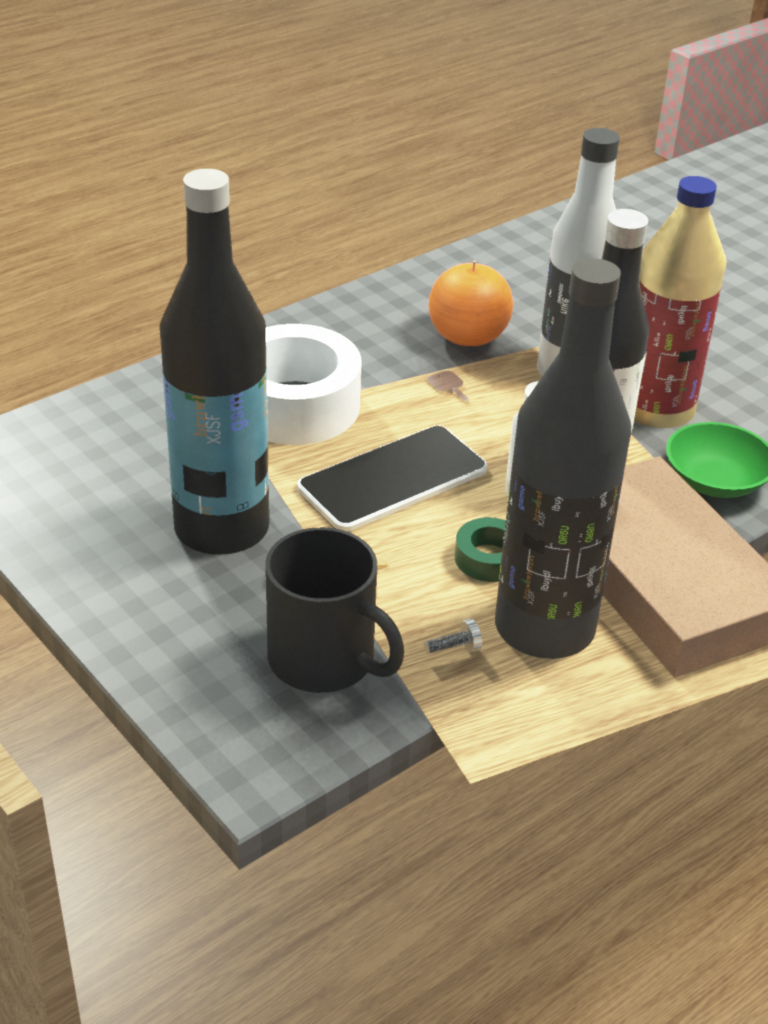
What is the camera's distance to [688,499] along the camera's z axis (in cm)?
116.9

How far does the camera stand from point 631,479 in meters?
1.186

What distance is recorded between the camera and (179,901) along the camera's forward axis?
1.750 metres

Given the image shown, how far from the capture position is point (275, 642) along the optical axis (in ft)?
3.407

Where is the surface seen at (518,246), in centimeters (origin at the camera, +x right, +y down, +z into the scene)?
(14.0, -27.6, 154.5)

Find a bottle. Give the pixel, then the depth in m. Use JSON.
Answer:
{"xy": [215, 385], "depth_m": 1.055}

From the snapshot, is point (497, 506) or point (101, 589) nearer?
point (101, 589)

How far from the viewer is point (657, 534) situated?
44.67 inches

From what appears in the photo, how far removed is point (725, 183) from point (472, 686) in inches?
33.44

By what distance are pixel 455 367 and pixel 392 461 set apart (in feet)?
0.543

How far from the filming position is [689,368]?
1.270 meters

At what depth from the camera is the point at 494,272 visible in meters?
1.370

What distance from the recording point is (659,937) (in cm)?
173.5

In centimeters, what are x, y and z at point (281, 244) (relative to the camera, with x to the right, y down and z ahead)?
(-20.3, -52.9, 294.3)

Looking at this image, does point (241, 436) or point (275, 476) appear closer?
point (241, 436)

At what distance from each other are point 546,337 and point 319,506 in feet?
0.937

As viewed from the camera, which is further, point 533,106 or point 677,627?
point 533,106

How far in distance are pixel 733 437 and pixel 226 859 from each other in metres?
0.869
